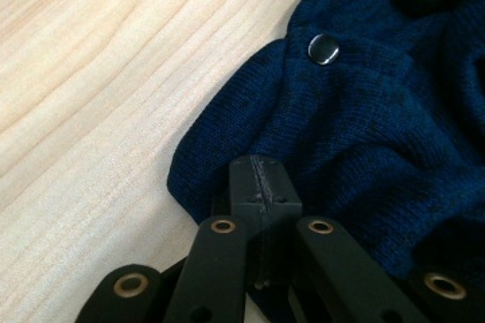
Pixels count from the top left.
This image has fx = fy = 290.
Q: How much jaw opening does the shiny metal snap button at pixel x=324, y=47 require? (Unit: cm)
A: 1.2
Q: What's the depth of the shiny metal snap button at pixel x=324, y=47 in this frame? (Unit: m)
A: 0.116
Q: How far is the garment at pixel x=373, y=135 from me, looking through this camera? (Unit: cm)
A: 10.3
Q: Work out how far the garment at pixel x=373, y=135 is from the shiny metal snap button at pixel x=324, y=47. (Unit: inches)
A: 1.6
